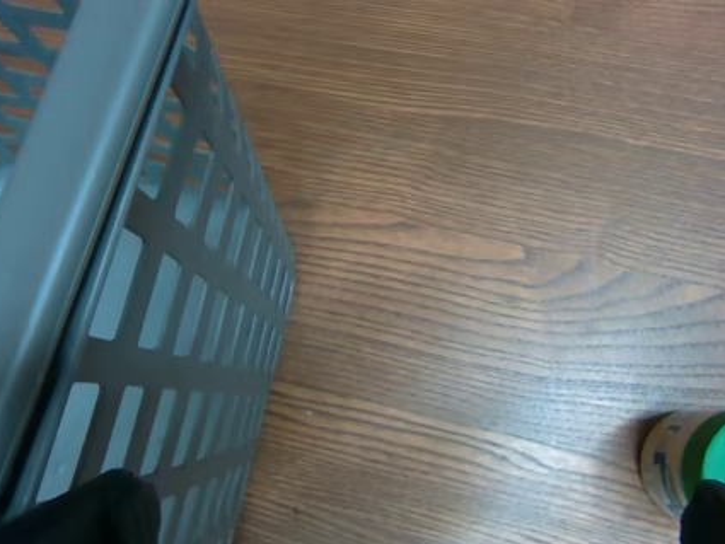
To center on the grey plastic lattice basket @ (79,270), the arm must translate left.
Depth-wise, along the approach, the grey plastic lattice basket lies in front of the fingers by 0.7 cm.
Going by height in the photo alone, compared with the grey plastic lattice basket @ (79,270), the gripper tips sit lower.
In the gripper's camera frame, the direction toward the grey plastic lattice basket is up.
